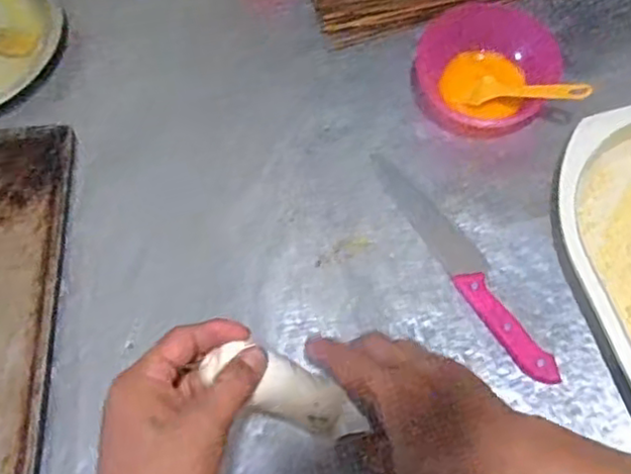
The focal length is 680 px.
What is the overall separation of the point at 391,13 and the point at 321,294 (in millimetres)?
329

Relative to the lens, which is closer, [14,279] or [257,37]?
[14,279]

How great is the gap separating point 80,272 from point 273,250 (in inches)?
6.51

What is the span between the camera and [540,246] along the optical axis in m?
0.601

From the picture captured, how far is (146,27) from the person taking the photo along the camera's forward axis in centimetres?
75.4

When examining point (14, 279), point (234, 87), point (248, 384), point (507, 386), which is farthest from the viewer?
point (234, 87)

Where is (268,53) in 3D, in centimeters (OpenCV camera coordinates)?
(-4.9, -20.1, 74.7)

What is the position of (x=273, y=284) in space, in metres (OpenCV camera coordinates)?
(-0.034, 0.041, 0.627)

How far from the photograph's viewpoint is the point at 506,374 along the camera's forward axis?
1.847 feet

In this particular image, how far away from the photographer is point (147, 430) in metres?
0.404

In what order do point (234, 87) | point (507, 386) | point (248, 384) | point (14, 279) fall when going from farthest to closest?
point (234, 87), point (14, 279), point (507, 386), point (248, 384)

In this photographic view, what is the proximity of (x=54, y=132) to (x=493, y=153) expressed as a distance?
0.430 m

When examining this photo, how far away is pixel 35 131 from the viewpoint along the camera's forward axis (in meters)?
0.706

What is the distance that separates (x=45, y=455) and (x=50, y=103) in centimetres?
33.8

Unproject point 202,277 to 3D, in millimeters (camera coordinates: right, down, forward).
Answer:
(-97, 34, 638)

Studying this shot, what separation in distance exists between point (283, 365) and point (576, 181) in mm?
306

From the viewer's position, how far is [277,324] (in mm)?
604

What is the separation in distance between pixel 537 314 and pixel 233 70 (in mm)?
404

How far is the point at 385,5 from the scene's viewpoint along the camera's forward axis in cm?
72.6

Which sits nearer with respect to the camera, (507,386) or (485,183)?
(507,386)

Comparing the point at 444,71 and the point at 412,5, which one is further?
the point at 412,5

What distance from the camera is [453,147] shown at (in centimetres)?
66.8

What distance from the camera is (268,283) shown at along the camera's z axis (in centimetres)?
62.8
